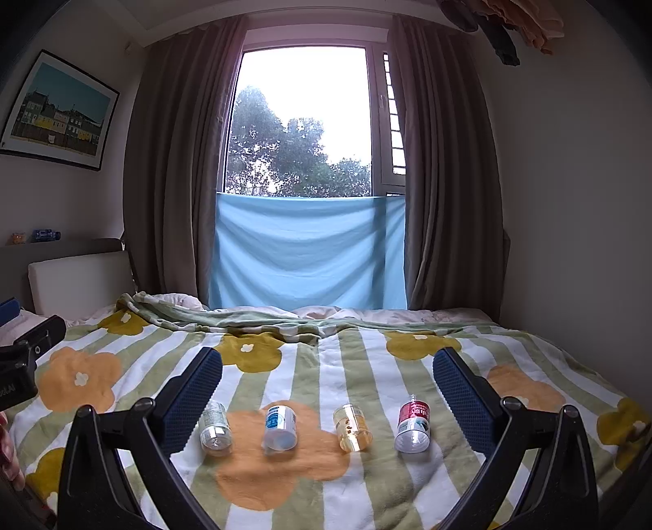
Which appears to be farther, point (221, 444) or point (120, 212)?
point (120, 212)

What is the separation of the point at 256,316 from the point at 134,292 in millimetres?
803

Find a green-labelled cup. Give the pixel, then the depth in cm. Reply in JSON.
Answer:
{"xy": [215, 428], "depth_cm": 33.7}

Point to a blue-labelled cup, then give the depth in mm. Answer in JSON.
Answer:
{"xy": [280, 426], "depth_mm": 363}

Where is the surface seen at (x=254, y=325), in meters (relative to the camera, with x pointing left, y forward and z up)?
(0.252, 0.836, -0.169)

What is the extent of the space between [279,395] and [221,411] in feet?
0.544

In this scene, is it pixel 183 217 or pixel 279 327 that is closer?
pixel 279 327

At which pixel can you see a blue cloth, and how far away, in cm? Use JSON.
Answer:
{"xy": [308, 253], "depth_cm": 130.0}

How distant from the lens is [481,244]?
1115mm

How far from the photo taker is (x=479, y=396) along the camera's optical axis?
0.071 metres

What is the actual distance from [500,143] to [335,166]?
3.024ft

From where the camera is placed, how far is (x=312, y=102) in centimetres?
113.4

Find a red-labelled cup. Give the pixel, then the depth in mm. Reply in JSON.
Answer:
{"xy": [413, 422], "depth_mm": 354}

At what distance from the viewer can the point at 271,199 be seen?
1.232 metres

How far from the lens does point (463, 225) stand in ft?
3.649

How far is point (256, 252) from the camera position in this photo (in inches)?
49.73

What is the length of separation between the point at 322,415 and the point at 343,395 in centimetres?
8.6

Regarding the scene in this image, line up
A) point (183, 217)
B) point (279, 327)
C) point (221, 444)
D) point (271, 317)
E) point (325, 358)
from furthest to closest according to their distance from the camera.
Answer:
point (183, 217), point (271, 317), point (279, 327), point (325, 358), point (221, 444)

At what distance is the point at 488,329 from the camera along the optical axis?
80.5 centimetres

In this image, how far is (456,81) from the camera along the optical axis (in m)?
0.883

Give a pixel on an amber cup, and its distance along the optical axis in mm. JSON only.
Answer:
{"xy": [351, 428], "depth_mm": 366}

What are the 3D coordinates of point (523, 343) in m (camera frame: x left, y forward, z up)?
(-0.620, 0.583, -0.209)

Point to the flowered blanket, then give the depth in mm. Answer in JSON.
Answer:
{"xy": [310, 367], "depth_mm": 651}
